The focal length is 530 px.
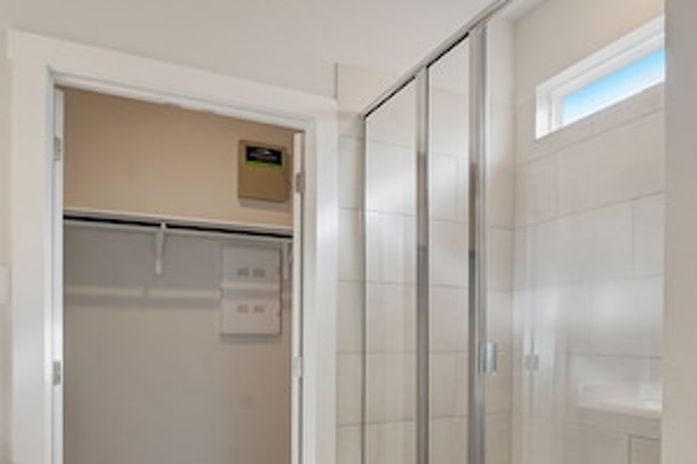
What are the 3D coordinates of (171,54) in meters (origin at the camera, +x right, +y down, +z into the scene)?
(-0.63, -0.61, 2.19)

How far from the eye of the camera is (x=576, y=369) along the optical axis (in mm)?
2002

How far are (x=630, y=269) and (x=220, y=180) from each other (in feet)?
8.41

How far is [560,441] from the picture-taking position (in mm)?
2013

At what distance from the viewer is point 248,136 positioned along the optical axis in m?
3.71

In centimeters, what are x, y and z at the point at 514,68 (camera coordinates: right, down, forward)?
(78, -71, 256)

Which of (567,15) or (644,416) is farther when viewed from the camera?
(567,15)

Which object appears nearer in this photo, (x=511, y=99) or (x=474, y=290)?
(x=474, y=290)

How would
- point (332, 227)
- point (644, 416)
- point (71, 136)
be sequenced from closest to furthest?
1. point (644, 416)
2. point (332, 227)
3. point (71, 136)

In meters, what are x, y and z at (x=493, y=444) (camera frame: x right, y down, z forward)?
(0.60, 0.88, 2.02)

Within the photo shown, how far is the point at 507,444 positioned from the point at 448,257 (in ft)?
2.82

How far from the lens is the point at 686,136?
0.90 metres

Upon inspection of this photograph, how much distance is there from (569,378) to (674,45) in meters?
1.45

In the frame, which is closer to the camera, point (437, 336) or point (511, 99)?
point (437, 336)

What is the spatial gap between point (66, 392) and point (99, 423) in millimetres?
258

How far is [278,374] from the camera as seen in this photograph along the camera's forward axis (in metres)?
3.68

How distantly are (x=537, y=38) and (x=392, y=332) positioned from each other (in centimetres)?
145

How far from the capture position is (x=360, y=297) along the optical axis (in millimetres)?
2321

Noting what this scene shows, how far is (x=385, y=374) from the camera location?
2216 millimetres

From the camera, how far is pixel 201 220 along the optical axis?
3447 mm

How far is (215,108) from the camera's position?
2.25 metres

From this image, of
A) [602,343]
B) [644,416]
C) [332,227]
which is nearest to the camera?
[644,416]

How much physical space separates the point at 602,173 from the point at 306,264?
124 centimetres
